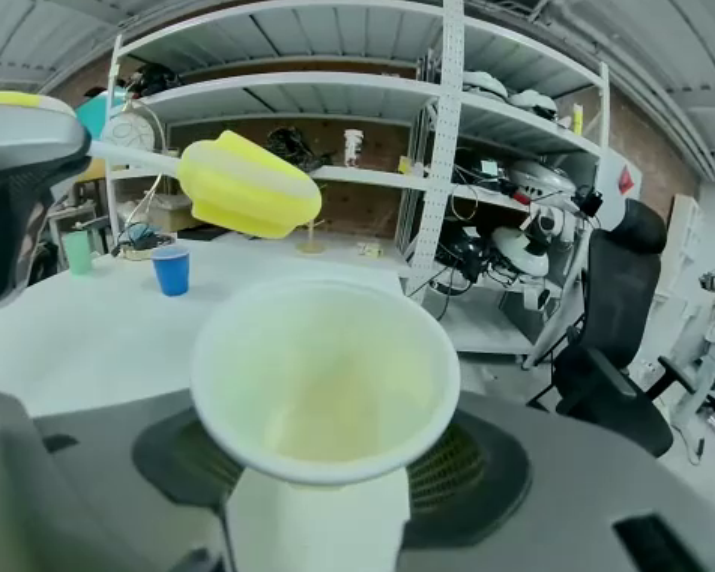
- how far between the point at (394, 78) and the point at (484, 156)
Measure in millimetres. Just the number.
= 582
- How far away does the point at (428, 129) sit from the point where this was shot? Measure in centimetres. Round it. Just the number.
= 131
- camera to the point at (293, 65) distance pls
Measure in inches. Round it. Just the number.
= 45
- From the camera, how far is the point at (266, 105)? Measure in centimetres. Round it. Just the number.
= 112
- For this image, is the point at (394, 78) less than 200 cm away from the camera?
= yes
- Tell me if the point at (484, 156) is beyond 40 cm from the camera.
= yes
